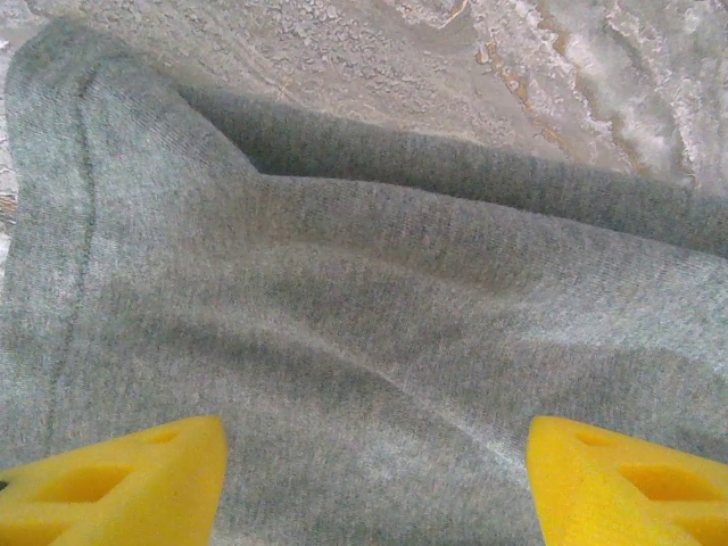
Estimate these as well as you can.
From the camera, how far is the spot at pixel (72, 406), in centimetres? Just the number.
14.4

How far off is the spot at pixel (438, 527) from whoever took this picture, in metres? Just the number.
0.154

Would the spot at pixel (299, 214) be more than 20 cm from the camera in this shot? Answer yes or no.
no

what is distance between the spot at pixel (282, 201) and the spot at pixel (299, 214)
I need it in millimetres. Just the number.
6

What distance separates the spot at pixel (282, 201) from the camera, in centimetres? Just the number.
13.1

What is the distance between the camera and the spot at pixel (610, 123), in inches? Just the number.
5.8

